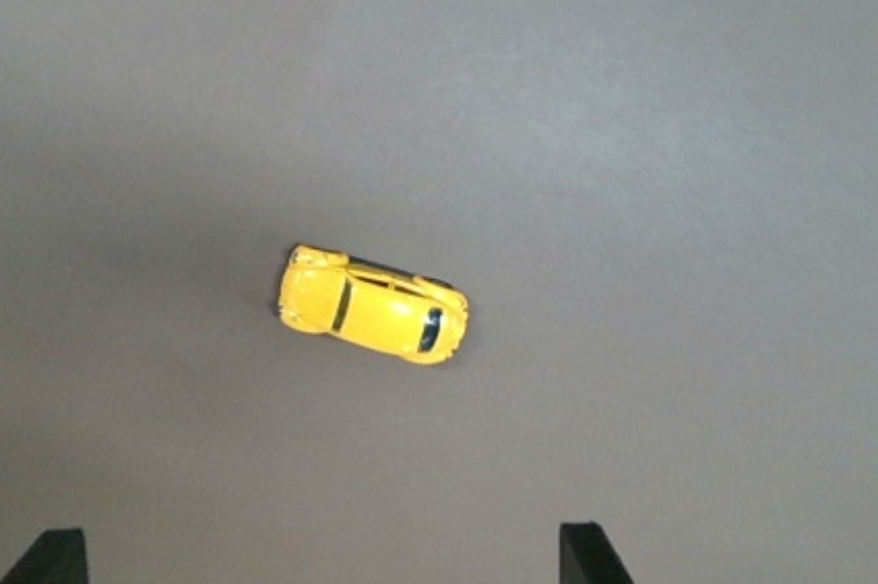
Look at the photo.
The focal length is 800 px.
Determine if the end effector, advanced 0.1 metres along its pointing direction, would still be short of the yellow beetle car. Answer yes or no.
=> yes
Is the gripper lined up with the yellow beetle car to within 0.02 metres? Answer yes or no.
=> yes
